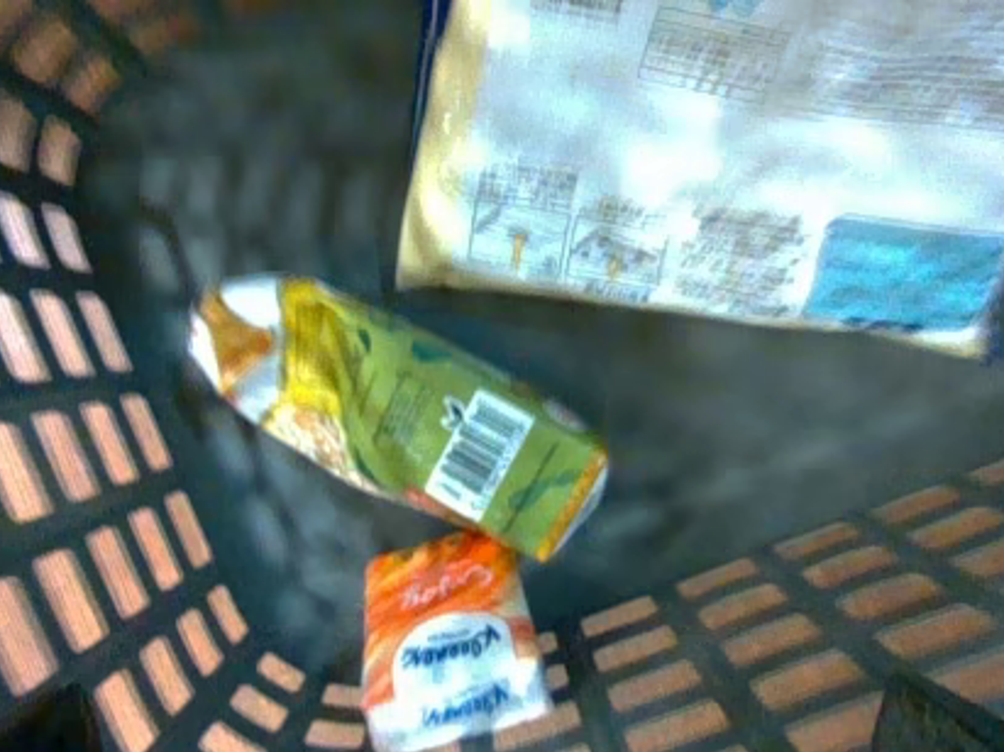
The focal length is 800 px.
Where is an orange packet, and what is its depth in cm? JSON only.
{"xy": [450, 667], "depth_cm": 23.0}
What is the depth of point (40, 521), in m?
0.198
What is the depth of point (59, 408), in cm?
22.2
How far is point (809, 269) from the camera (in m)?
0.253
